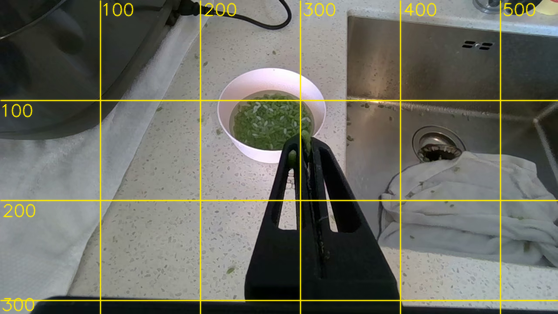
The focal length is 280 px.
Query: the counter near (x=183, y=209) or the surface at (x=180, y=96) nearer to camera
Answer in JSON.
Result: {"value": "counter near (x=183, y=209)"}
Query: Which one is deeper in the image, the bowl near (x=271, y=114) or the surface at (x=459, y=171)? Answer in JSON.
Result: {"value": "surface at (x=459, y=171)"}
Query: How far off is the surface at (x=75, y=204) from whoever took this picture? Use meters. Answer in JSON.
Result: {"value_m": 0.311}
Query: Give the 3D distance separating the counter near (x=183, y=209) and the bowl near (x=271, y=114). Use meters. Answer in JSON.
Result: {"value_m": 0.147}
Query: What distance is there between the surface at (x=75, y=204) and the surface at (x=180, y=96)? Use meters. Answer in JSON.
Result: {"value_m": 0.182}
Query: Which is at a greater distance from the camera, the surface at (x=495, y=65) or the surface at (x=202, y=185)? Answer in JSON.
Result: {"value": "surface at (x=495, y=65)"}
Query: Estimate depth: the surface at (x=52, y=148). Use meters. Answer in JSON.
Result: {"value_m": 0.332}
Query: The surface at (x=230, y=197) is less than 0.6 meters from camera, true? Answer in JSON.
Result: {"value": true}
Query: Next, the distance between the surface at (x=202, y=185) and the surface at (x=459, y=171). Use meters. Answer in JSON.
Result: {"value_m": 0.481}
